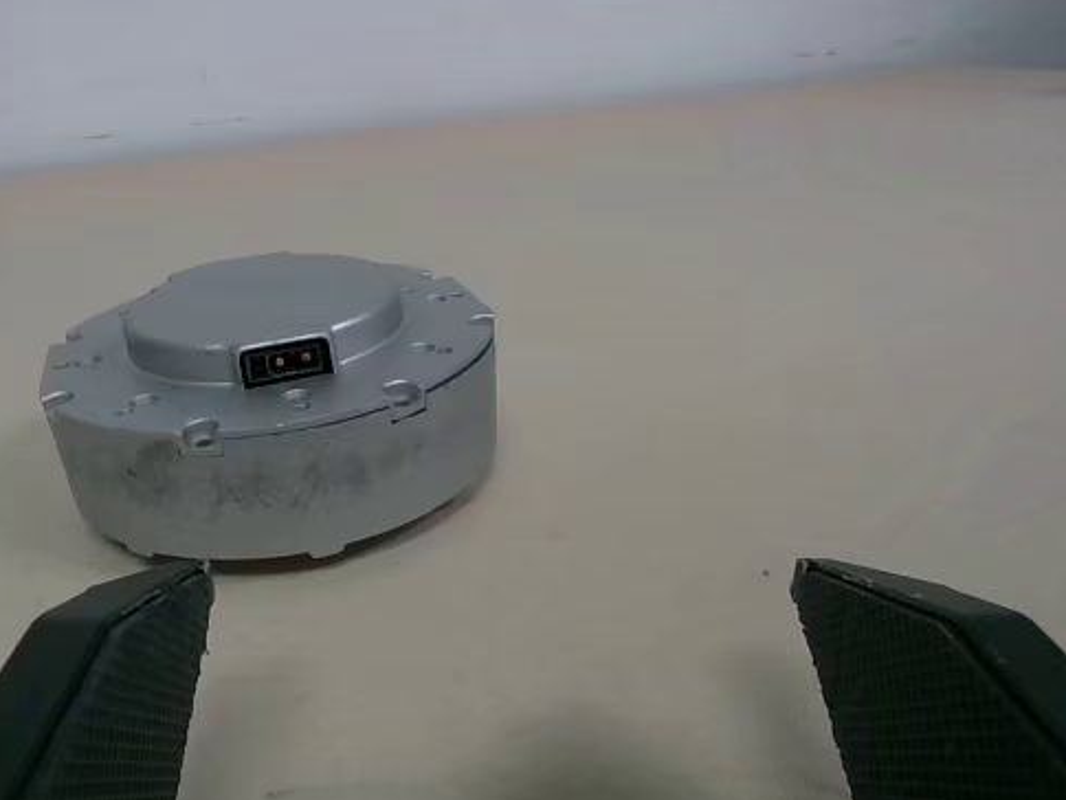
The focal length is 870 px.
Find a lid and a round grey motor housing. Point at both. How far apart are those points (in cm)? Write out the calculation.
Lid: pixel (271, 337), depth ≈ 14.9 cm
Round grey motor housing: pixel (271, 478), depth ≈ 14.4 cm
Offset in the image plane ≈ 2.5 cm
Depth offset = 14.9 - 14.4 = 0.5 cm
Total distance = sqrt(offset in the image plane^2 + depth offset^2) = sqrt(2.5^2 + 0.5^2) = 2.5 cm
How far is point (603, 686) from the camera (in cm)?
12.8
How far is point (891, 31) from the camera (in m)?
0.777
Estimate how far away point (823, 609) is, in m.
0.097
